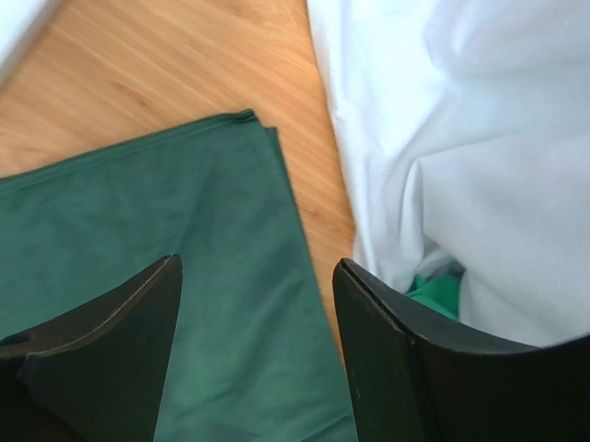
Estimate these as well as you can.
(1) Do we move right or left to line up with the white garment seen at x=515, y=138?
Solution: right
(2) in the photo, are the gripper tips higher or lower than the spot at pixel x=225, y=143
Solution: lower
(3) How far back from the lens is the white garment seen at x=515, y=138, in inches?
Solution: 10.2 inches
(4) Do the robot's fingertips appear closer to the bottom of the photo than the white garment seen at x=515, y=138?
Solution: yes
